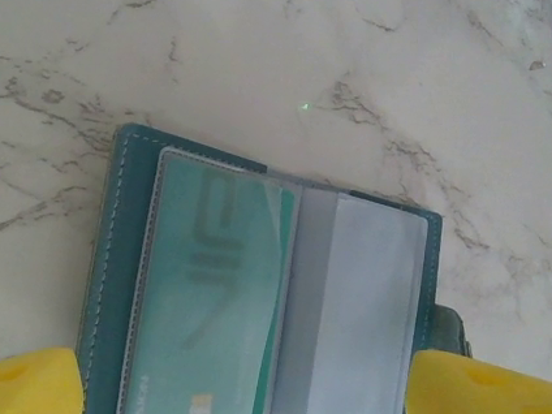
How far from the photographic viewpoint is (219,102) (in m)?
0.17

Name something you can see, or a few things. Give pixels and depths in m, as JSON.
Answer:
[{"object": "green card", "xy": [215, 326], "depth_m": 0.157}, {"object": "teal wallet", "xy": [104, 298], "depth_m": 0.135}]

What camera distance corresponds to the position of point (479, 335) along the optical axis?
0.866ft

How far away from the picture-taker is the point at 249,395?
16.8 cm

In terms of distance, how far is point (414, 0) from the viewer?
0.23 metres

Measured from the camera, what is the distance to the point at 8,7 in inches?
5.35

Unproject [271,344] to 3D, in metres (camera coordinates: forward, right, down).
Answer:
(0.176, -0.002, 0.048)

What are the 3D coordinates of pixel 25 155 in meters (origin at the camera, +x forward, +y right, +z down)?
(0.139, -0.071, -0.015)

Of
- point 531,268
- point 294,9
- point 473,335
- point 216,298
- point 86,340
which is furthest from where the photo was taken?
point 531,268

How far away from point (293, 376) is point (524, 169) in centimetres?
18.3

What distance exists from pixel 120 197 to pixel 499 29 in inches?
8.74

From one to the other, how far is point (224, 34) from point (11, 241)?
0.319 ft

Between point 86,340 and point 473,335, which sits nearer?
point 86,340

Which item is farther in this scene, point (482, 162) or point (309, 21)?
point (482, 162)

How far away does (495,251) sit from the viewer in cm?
27.0

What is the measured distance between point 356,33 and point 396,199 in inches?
2.85

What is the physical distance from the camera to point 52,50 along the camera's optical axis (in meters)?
0.14

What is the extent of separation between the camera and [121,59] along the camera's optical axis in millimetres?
155
